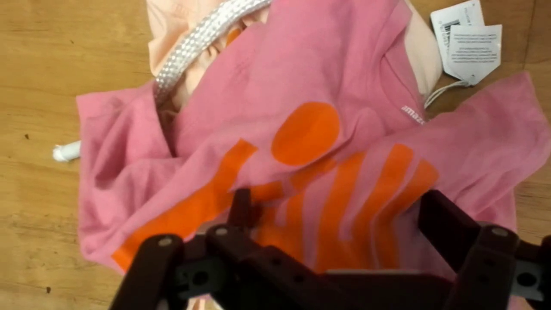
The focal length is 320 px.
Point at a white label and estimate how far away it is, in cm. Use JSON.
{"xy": [475, 40], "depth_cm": 20.8}
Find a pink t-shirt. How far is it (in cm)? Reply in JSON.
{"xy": [297, 127], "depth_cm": 16.4}
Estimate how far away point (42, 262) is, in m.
0.295
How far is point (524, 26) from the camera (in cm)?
20.3
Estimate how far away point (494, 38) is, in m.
0.206
